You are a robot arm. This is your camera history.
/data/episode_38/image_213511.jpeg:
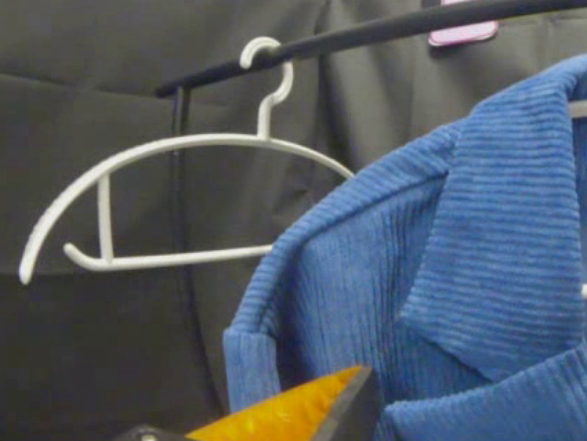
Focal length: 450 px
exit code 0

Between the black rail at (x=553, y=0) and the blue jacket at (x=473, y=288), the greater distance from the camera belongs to the black rail.
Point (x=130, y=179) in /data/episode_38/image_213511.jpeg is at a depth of 935 millimeters.
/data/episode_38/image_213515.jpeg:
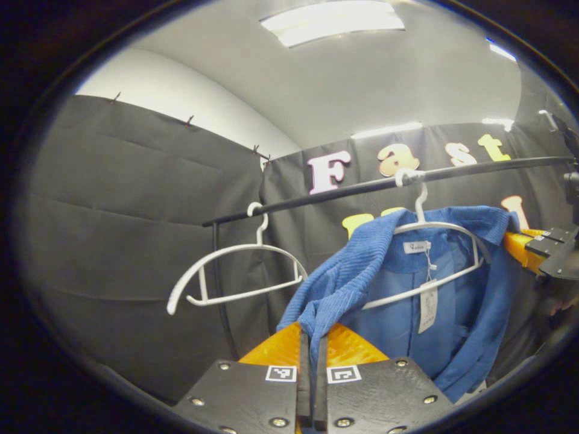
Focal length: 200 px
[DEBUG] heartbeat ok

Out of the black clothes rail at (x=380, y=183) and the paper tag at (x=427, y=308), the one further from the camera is the black clothes rail.
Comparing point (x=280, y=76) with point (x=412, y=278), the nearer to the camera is point (x=412, y=278).
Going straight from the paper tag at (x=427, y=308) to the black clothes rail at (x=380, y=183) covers 221 millimeters.
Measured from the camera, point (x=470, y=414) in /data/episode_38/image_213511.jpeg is 137 millimeters away.
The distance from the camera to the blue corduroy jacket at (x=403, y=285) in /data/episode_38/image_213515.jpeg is 189 millimeters.
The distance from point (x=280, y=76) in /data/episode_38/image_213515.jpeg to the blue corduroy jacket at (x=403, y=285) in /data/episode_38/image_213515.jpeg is 2450 millimeters.
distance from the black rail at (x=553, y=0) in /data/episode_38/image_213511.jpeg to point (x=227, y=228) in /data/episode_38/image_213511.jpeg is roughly 941 millimeters
